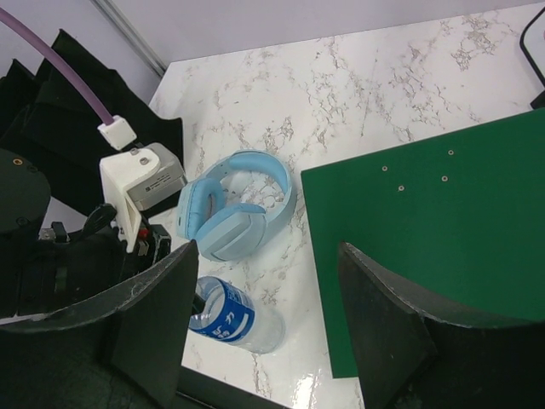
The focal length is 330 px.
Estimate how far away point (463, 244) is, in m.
0.40
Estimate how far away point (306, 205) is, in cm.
47.9
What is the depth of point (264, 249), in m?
0.55
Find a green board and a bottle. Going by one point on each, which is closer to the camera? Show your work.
Green board: pixel (445, 209), depth ≈ 41.1 cm
Bottle: pixel (235, 319), depth ≈ 36.5 cm
Comparison: 36.5 < 41.1
Closer: bottle
